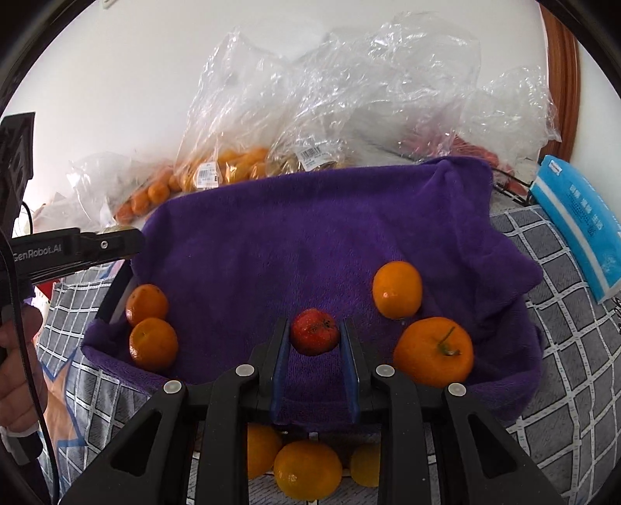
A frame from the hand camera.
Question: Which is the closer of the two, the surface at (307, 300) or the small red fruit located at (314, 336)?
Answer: the small red fruit located at (314, 336)

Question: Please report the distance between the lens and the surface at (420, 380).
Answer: roughly 4 in

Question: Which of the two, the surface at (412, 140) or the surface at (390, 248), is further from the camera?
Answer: the surface at (412, 140)

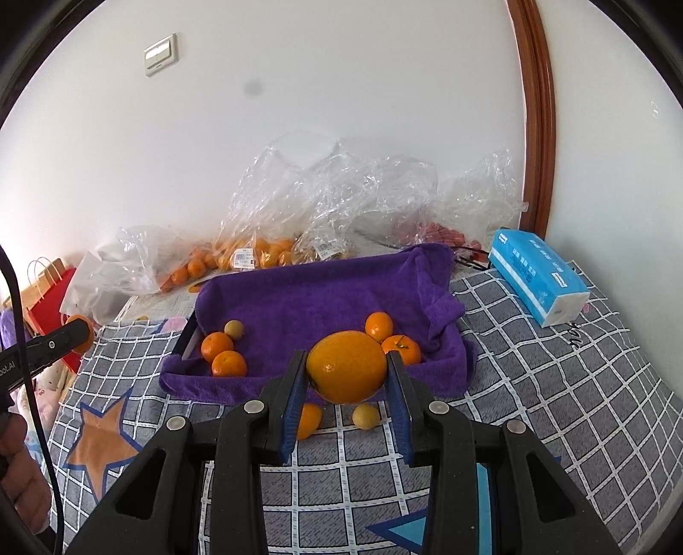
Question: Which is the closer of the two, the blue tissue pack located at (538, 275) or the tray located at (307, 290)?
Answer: the blue tissue pack

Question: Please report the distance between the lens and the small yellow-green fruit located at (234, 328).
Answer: roughly 12 in

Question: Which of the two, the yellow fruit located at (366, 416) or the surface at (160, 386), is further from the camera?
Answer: the surface at (160, 386)

